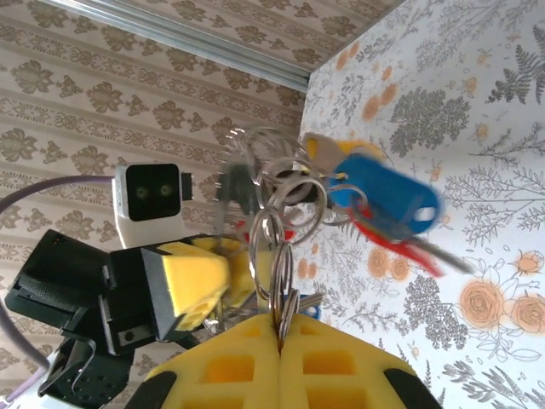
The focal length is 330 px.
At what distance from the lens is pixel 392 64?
0.483 meters

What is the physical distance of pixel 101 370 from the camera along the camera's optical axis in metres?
0.282

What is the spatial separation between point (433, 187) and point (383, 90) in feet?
0.643

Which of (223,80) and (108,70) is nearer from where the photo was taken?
(108,70)

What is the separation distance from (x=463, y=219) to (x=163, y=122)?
2.126 feet

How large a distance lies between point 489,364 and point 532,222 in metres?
0.122

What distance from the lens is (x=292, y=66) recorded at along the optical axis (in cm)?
82.4

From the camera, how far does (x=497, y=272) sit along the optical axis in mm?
282

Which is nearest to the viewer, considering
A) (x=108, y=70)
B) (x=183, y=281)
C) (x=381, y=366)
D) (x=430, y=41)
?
(x=381, y=366)

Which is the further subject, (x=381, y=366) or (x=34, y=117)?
(x=34, y=117)

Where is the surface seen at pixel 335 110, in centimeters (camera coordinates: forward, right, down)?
(62.4, 11.4, -17.6)

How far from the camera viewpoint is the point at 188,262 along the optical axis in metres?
0.186

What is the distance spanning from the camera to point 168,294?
7.43 inches

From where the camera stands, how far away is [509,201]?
0.285m

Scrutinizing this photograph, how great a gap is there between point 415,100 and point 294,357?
429mm

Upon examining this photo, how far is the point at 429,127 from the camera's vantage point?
0.390m

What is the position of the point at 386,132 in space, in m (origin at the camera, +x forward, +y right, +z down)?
(0.466, 0.156, -0.101)
